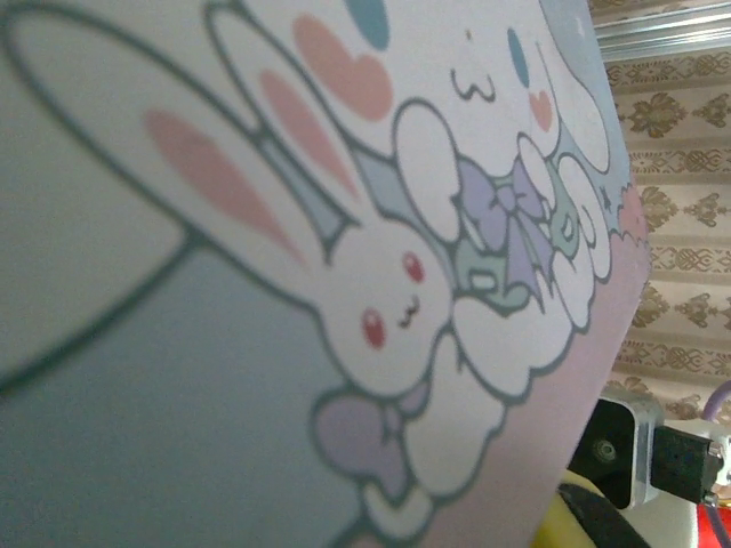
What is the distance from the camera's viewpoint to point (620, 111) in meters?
0.680

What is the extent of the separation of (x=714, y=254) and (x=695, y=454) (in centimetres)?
58.6

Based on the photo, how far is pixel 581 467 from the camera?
18.1 centimetres

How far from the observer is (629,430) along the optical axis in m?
0.165

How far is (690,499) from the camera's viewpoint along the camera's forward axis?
0.159 metres

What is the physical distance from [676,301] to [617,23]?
0.420 metres

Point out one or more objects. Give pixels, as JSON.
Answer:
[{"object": "clear bag", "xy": [344, 228]}]

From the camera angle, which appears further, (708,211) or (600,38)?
(600,38)

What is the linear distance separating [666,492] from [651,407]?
0.106 feet

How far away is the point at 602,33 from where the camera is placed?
0.669 metres

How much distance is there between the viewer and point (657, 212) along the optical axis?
647 mm

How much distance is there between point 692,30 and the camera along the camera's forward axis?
2.054 ft

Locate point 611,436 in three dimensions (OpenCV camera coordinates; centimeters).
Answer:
(9.4, 6.3, 17.1)

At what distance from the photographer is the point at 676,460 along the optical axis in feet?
0.531

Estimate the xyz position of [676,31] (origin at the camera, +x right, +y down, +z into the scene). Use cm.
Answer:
(44.2, -35.0, 63.4)
